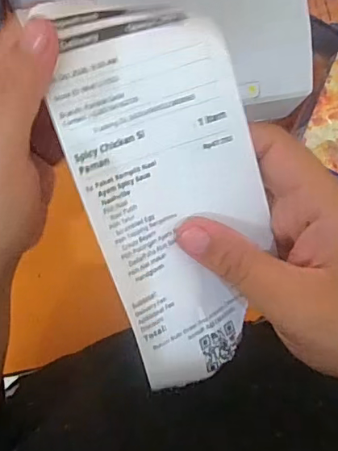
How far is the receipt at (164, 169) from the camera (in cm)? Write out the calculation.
Edges: (93, 3), (198, 382)
Real span ≈ 17.1 cm
Span in pixels = √((198 − 93)² + (382 − 3)²) = 393 px
Focal length ≈ 480 px
Depth = focal length × real span / span in pixels = 480 × 17.1 / 393 = 20.9 cm
